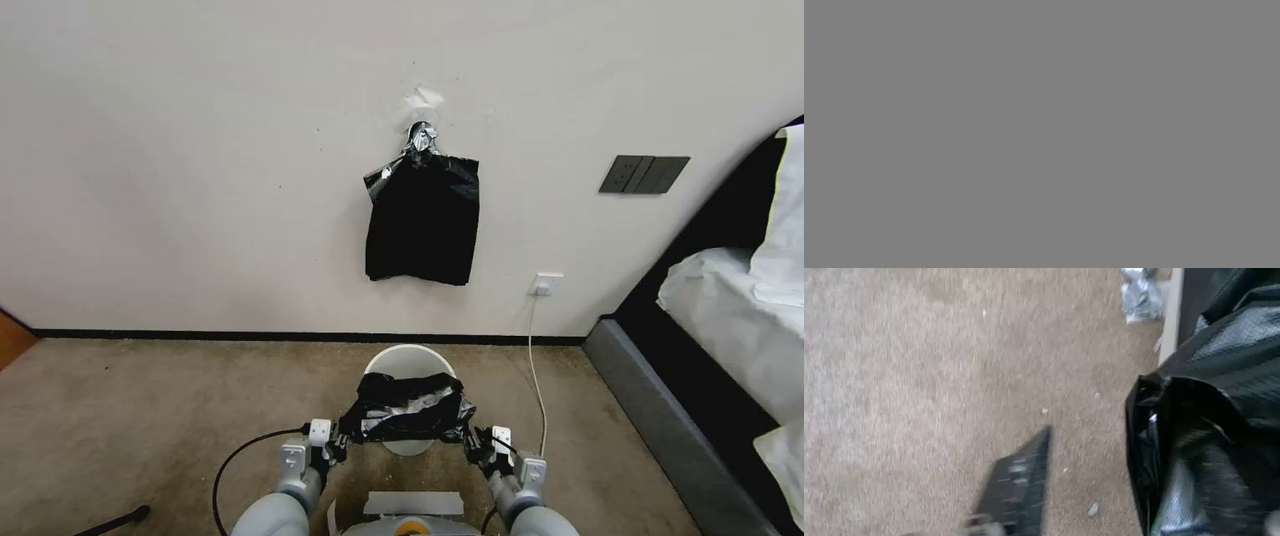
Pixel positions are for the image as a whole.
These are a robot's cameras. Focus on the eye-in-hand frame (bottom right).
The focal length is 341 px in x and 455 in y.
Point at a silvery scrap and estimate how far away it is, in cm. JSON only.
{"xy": [1139, 285], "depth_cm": 50.5}
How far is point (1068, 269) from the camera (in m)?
0.514
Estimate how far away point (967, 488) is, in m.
0.404
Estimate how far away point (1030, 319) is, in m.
0.481
